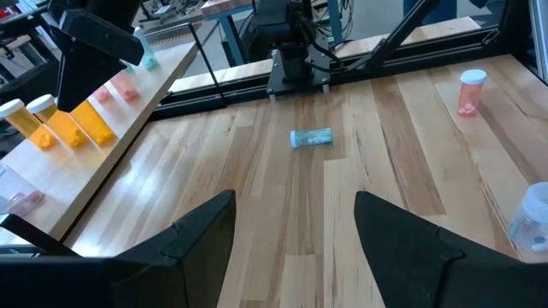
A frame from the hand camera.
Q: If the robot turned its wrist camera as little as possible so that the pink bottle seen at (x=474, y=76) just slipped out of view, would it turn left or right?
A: Left
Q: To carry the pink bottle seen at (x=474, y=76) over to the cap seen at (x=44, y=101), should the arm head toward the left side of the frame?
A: Yes
